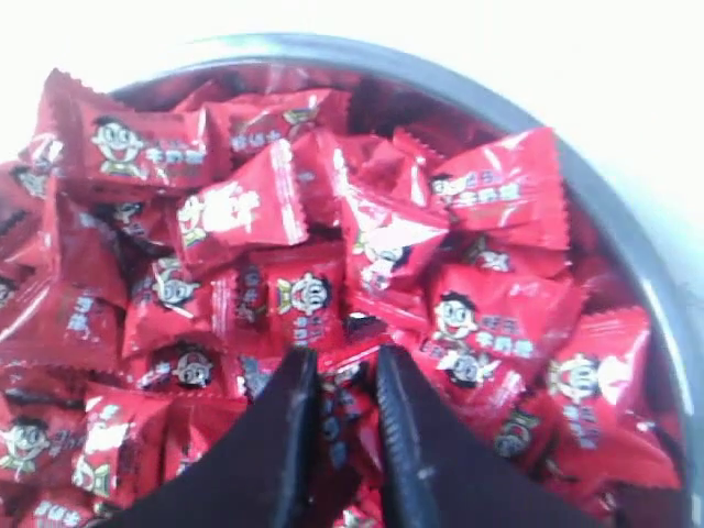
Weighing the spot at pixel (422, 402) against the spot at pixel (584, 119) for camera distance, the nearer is the spot at pixel (422, 402).
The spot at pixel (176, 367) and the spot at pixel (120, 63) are 91 millimeters apart.
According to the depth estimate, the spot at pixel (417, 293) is 146 millimeters from the camera.
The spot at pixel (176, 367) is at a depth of 167 millimeters.
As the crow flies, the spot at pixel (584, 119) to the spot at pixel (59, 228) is 154 millimeters.
